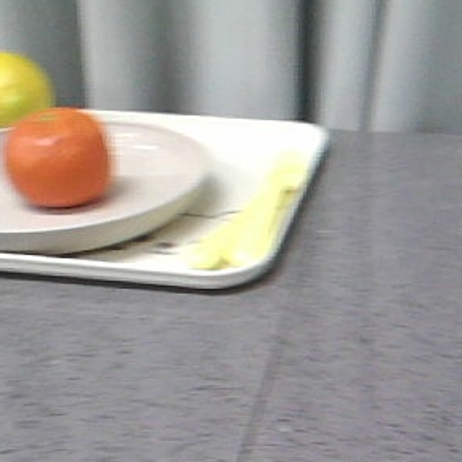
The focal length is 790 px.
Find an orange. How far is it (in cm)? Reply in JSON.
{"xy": [55, 148], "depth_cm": 49.0}
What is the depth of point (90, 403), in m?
0.36
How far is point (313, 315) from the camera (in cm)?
42.5
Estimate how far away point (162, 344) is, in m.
0.40
